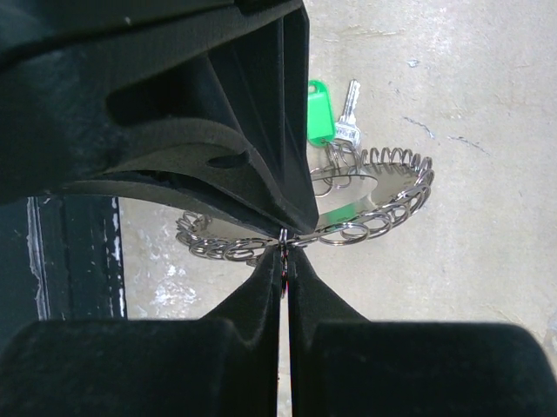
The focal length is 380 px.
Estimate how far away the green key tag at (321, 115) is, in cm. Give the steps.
Physical size ≈ 4.5 cm
Edge pixels: (321, 82), (321, 146)
Apparent size = 146 − 82 = 64 px
Depth = focal length × physical size ÷ apparent size = 380 × 4.5 ÷ 64 = 26.7 cm
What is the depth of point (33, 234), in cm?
28.6
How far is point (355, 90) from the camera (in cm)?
28.0
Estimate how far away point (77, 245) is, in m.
0.291
